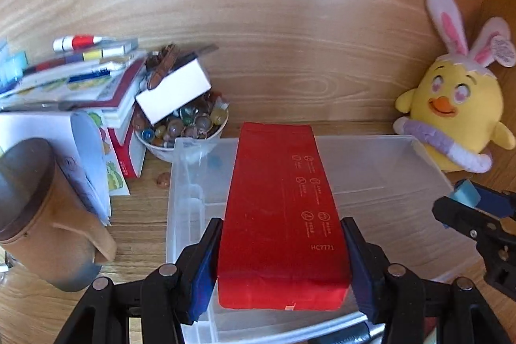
Now determine: the red box at x=284, y=256 or the yellow plush chick, which is farther from the camera?
yellow plush chick

To pick up the red box at x=284, y=256, how wide is it across, in centimeters?
5.2

Between the red box at x=284, y=256 and the yellow plush chick at x=455, y=106, how far is it, in centimeters?
31.1

